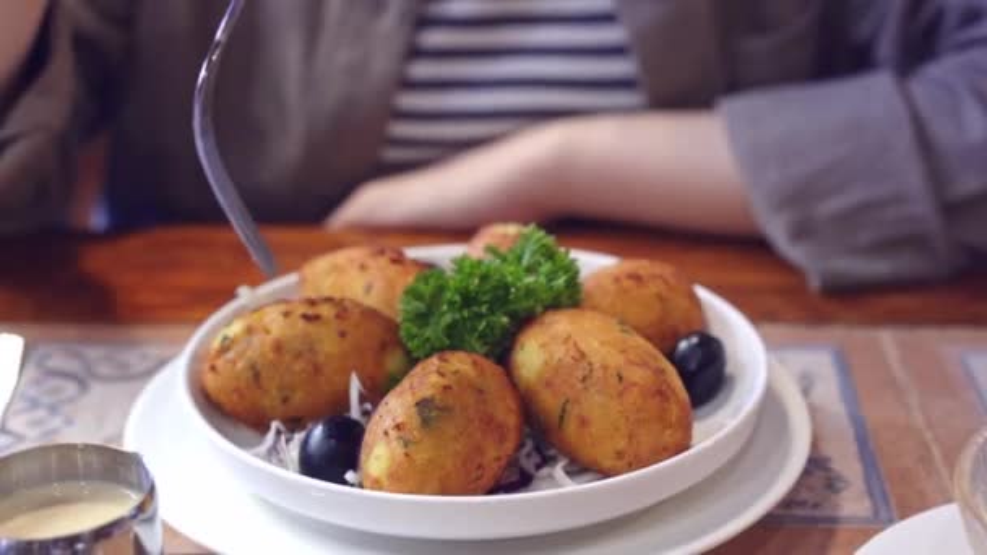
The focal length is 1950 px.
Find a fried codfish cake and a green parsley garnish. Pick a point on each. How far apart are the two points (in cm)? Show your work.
Fried codfish cake: pixel (301, 361), depth ≈ 69.4 cm
Green parsley garnish: pixel (487, 297), depth ≈ 70.5 cm
Difference in the image plane ≈ 7.0 cm
Depth difference = 70.5 - 69.4 = 1.1 cm
Distance = sqrt(difference in the image plane^2 + depth difference^2) = sqrt(7.0^2 + 1.1^2) = 7.1 cm
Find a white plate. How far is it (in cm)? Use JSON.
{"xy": [492, 508], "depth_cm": 63.1}
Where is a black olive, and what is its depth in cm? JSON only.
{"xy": [700, 365], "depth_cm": 71.9}
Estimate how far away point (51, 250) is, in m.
0.964
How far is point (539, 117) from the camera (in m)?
1.073
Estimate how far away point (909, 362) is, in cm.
83.6
